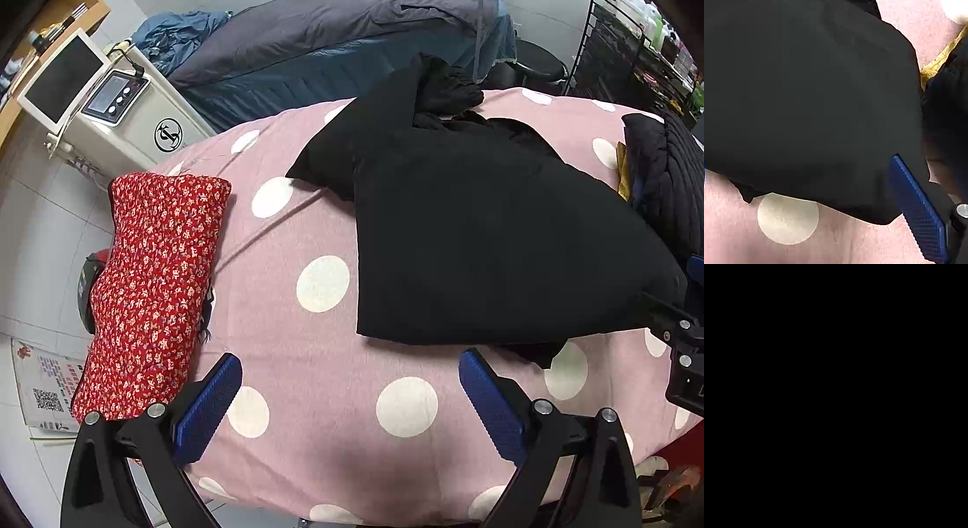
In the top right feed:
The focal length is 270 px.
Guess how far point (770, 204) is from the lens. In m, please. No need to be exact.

About 0.30m

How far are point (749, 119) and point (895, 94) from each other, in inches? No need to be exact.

About 4in

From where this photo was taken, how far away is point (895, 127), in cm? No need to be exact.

About 18cm

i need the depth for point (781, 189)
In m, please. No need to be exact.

About 0.20m

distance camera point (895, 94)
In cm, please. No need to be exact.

About 20cm

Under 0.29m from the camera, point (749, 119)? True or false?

True

